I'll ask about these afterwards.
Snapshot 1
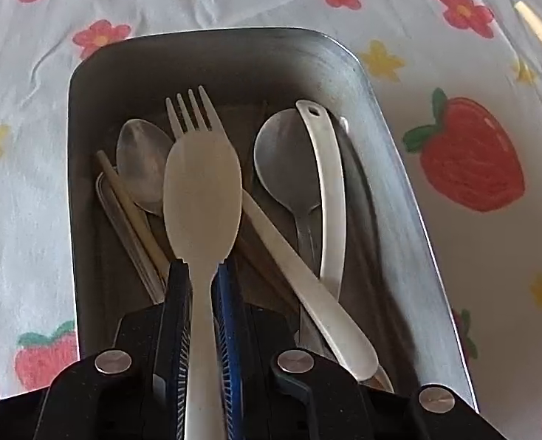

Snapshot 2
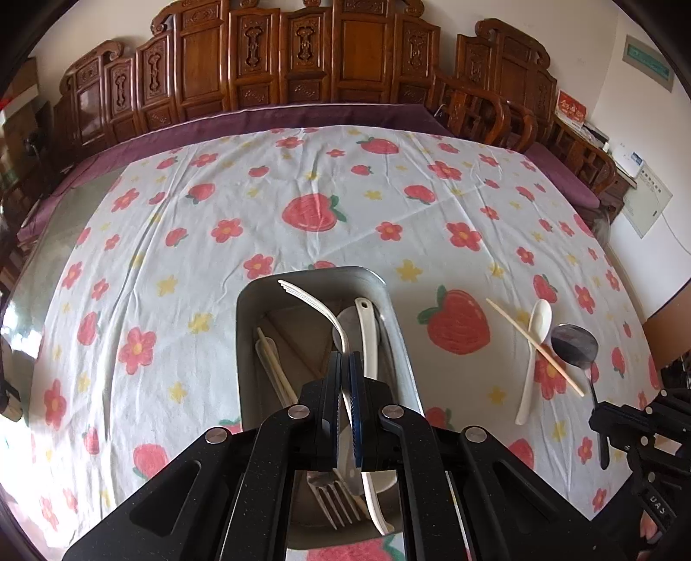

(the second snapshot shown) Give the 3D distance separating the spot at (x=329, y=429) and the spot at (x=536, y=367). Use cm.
27.8 cm.
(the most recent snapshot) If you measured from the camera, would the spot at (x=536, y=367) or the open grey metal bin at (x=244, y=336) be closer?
The open grey metal bin at (x=244, y=336).
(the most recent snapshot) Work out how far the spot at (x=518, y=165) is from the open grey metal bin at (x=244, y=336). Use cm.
72.2 cm.
